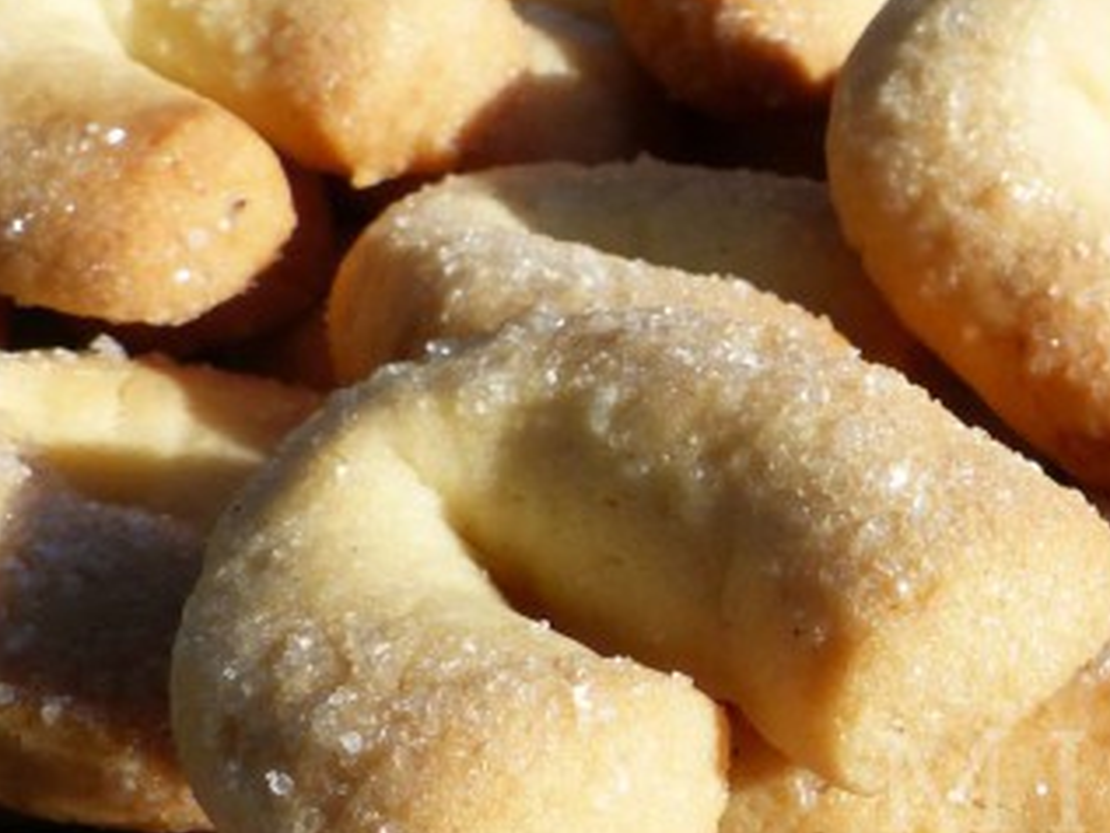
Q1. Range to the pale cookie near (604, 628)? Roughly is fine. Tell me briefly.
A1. Maybe 27 cm.

